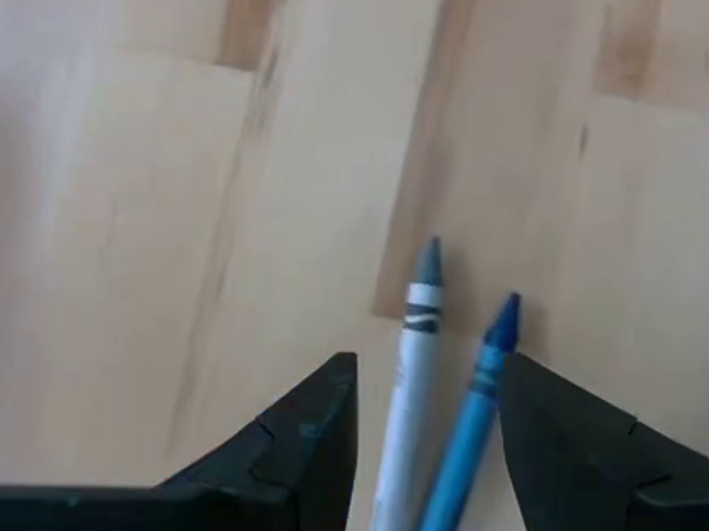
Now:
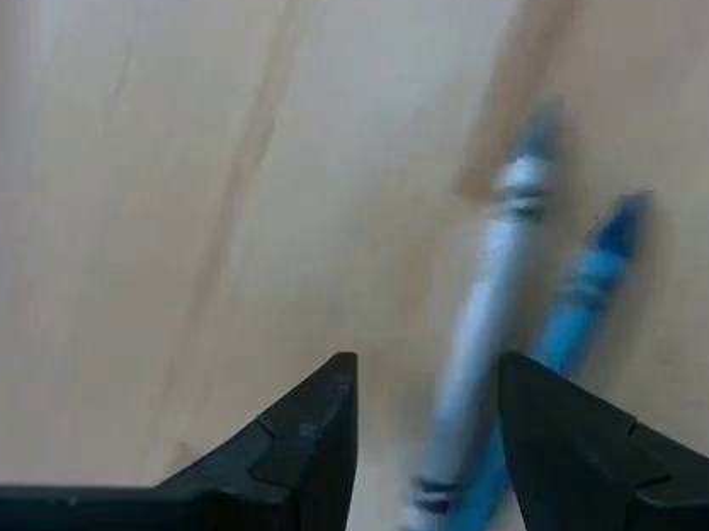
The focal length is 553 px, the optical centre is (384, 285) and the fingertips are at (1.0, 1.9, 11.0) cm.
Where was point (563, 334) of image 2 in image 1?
[471, 420]
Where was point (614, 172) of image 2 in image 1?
[496, 283]
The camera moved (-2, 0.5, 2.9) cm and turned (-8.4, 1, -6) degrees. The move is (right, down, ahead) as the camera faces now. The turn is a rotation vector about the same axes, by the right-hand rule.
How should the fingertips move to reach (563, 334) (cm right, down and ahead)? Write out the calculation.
Same point in image 1: (471, 420)
Lens distortion: small
With the camera's turn undone = (471, 420) rotated by (8.4, -1, 6) degrees = (449, 344)
Parallax in x = 449 − 563 = -114 px
Pixels from centre = 449 − 384 = 65 px
Depth = (focal length × move right − pixels from centre × move ahead) ÷ parallax = (553 × (-2) − 65 × 2.9) ÷ (-114) = (-1106 − 188.5) ÷ (-114) = -1294.5 ÷ (-114) = 11.4 cm
Right of the camera = (x − centre x) × depth ÷ focal length = (563 − 384) × 11.4 ÷ 553 = 3.7 cm
Down from the camera = (y − centre y) × depth ÷ focal length = (334 − 285) × 11.4 ÷ 553 = 1.0 cm
From the fingertips = (right, down, depth) − fingertips = (3.7, 1.0, 11.4) − (1.0, 1.9, 11.0) = (2.7, -0.9, 0.4) cm
Would the fingertips close on that exact spot? maybe
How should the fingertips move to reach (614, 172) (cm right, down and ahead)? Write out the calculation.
Same point in image 1: (496, 283)
Lens distortion: small
With the camera's turn undone = (496, 283) rotated by (8.4, -1, 6) degrees = (491, 213)
Parallax in x = 491 − 614 = -123 px
Pixels from centre = 491 − 384 = 107 px
Depth = (focal length × move right − pixels from centre × move ahead) ÷ parallax = (553 × (-2) − 107 × 2.9) ÷ (-123) = (-1106 − 310.3) ÷ (-123) = -1416.3 ÷ (-123) = 11.5 cm
Right of the camera = (x − centre x) × depth ÷ focal length = (614 − 384) × 11.5 ÷ 553 = 4.8 cm
Down from the camera = (y − centre y) × depth ÷ focal length = (172 − 285) × 11.5 ÷ 553 = -2.3 cm
From the fingertips = (right, down, depth) − fingertips = (4.8, -2.3, 11.5) − (1.0, 1.9, 11.0) = (3.8, -4.2, 0.5) cm
Would the fingertips close on that exact spot? no
